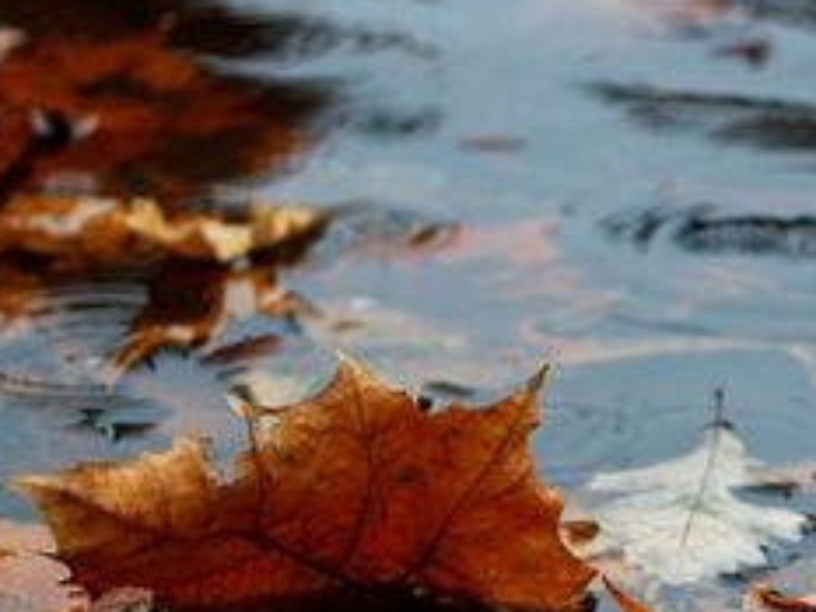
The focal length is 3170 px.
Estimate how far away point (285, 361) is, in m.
0.93
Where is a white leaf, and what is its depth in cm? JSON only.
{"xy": [688, 515], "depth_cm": 81.4}
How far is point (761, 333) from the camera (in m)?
0.96
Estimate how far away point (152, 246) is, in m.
1.02
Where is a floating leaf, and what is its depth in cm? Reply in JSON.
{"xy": [323, 508], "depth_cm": 73.1}
